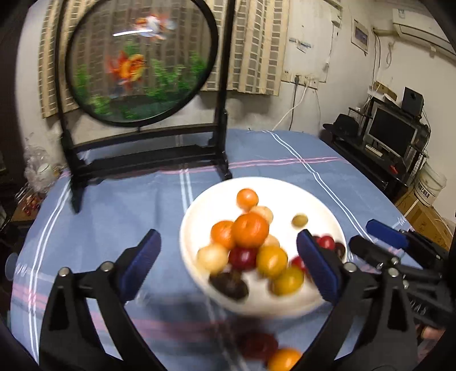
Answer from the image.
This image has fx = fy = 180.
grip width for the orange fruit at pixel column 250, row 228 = 0.044m.
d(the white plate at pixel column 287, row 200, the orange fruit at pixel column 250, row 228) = 0.155m.
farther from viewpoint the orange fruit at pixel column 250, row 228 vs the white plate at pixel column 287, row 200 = The white plate.
